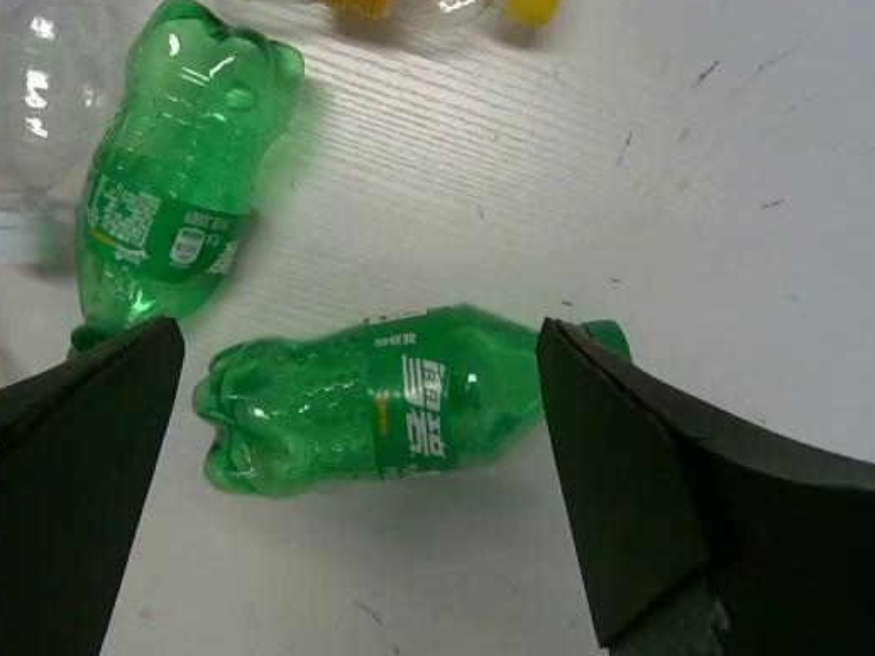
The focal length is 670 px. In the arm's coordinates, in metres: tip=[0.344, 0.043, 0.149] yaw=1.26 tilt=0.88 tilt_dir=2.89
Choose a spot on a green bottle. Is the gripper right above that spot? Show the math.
Green bottle: pixel (422, 393)
Going straight down, the gripper lands at: (395, 297)
Error right in the image ≈ 0.013 m
Error up in the image ≈ -0.030 m
Image right, in the arm's axes = (cos(yaw), sin(yaw)) = (cos(1.26), sin(1.26)) = (0.306, 0.952)
Image up, in the arm's axes = (-sin(yaw), cos(yaw)) = (-0.952, 0.306)
Move = error right × image right + error up × image up = 0.013 × (0.306, 0.952) + (-0.030) × (-0.952, 0.306) = (0.033, 0.003) m
Goal = tip + move = (0.344, 0.043) + (0.033, 0.003) = (0.377, 0.046) m
Distance to move = √(0.033² + 0.003²) = 0.033 m
Lined up (within 0.02 m)? 0.033 ≥ 0.02, so no
